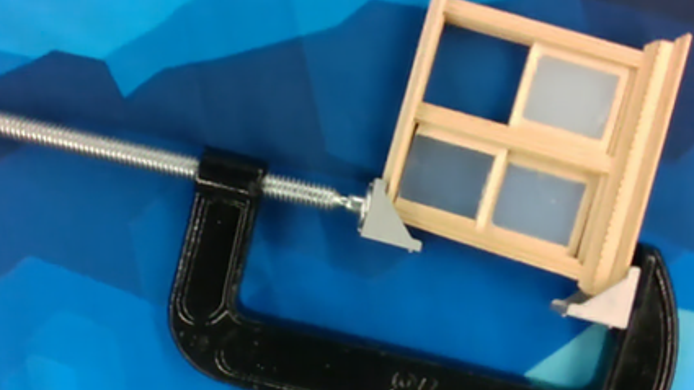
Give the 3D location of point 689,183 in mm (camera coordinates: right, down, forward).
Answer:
(208, -7, 451)

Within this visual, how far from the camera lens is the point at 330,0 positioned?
448 millimetres

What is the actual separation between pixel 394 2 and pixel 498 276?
177 mm

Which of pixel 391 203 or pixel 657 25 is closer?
pixel 391 203

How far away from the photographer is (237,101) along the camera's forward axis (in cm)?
44.6

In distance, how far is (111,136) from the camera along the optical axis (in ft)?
1.460

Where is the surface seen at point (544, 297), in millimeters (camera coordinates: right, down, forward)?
(120, 63, 448)

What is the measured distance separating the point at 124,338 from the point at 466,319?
0.683 ft

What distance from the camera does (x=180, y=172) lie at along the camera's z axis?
1.406 feet

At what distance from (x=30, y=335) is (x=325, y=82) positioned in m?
0.235

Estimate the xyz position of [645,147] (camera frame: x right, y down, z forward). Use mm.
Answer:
(171, -27, 426)

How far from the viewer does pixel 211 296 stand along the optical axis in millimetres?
432

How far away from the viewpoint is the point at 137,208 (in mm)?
445

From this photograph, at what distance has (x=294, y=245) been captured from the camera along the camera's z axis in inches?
17.56

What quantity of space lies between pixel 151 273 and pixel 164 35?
143mm

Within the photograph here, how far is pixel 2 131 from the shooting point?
42.9 centimetres

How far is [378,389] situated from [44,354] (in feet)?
0.665

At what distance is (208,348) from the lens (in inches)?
17.08

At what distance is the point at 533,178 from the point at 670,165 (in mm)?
85
